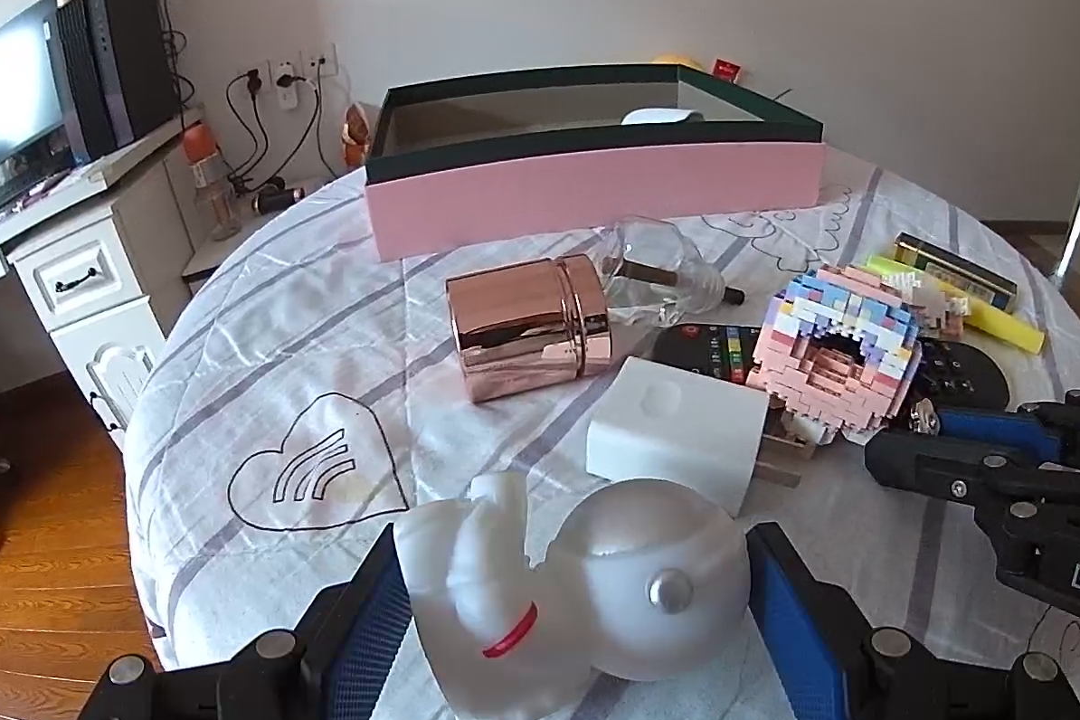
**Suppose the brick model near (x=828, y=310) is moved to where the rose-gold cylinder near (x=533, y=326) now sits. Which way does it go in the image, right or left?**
Left.

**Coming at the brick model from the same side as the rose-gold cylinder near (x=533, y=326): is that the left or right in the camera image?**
Left.

